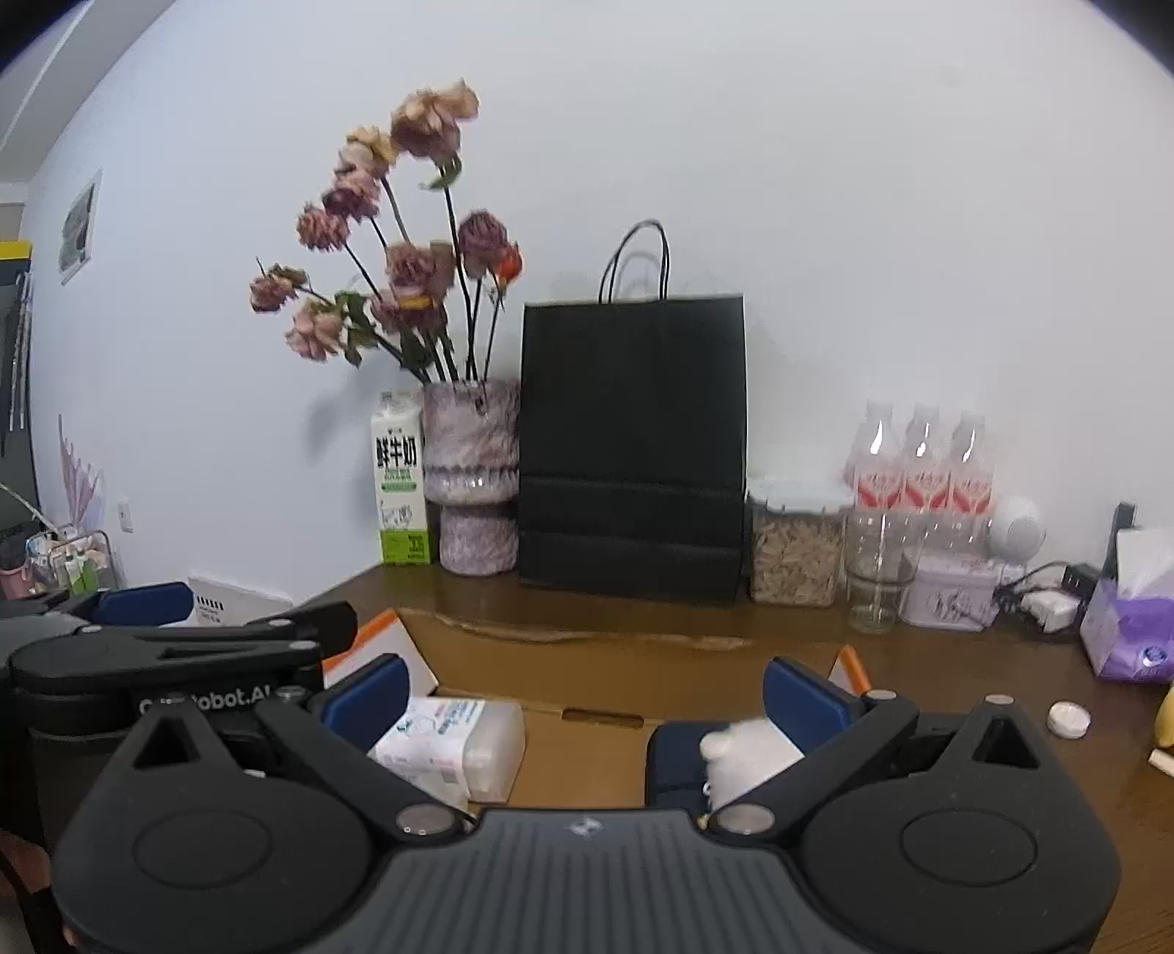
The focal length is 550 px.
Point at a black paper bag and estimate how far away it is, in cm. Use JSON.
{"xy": [632, 448], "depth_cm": 57.2}
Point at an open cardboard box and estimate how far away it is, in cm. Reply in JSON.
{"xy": [588, 654], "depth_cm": 36.8}
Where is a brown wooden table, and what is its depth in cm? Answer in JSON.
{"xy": [918, 661], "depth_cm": 42.6}
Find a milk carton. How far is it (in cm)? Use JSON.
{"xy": [400, 489], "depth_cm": 69.2}
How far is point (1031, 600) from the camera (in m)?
0.471
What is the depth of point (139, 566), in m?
1.183
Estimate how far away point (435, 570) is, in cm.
69.8
